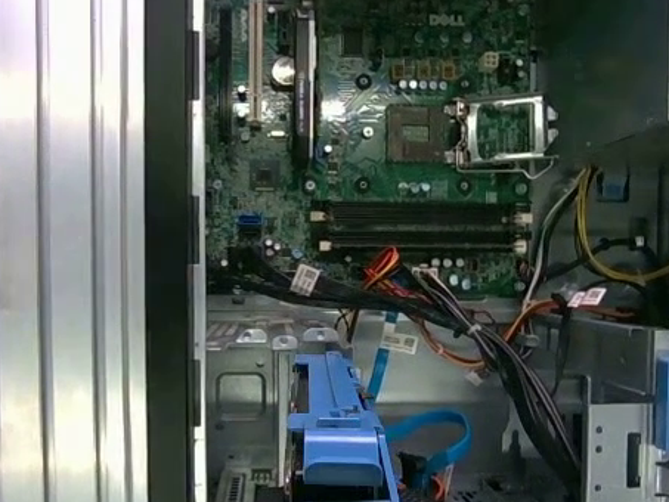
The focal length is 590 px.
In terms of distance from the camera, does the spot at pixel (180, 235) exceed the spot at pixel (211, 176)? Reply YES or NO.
NO.
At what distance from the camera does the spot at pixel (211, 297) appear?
16.7 in.
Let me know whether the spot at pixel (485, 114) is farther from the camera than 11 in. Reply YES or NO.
YES.
